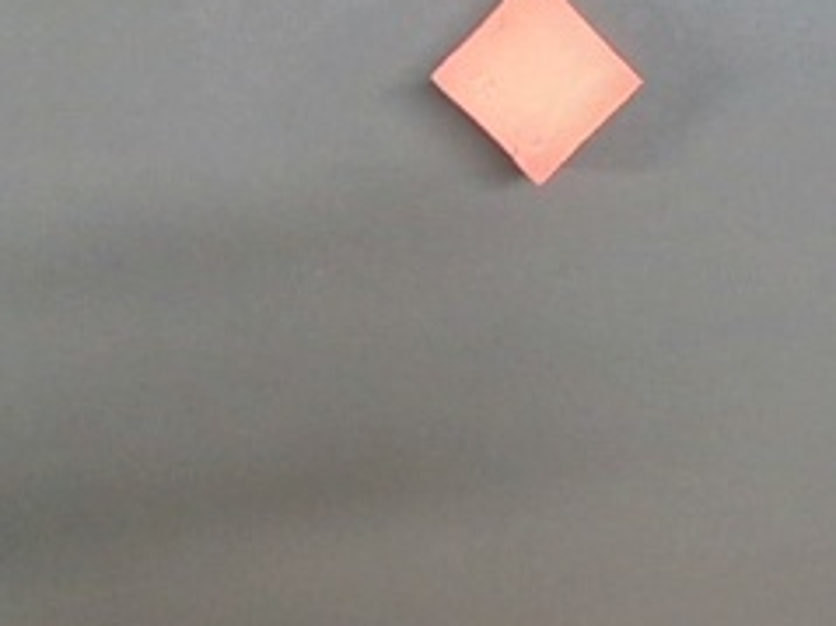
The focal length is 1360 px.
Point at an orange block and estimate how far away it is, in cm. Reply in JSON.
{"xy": [533, 75], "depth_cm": 53.7}
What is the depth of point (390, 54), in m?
0.588
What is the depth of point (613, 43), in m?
0.589
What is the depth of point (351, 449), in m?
0.640
